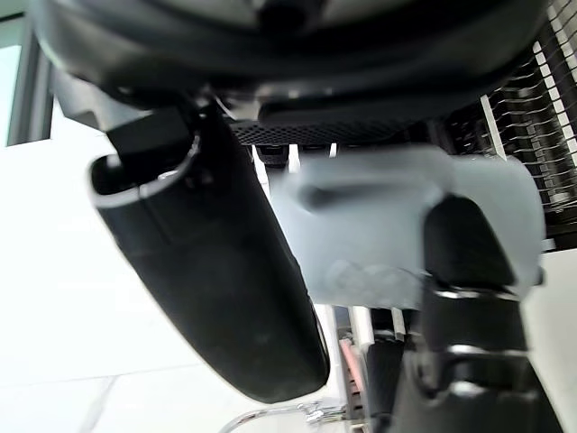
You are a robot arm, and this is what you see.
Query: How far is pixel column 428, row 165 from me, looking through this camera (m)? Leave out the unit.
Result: 0.102
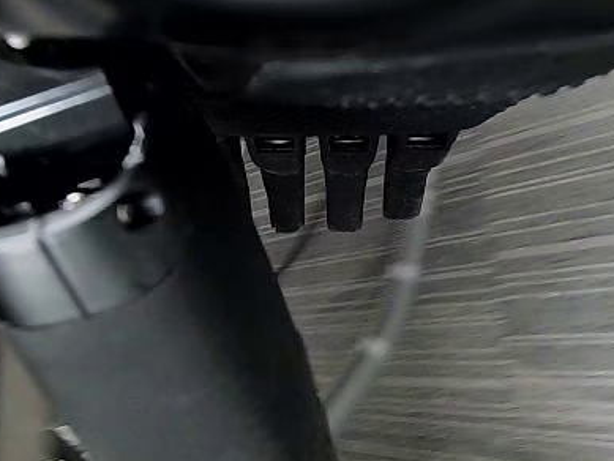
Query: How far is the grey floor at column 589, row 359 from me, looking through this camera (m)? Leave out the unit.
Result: 0.565
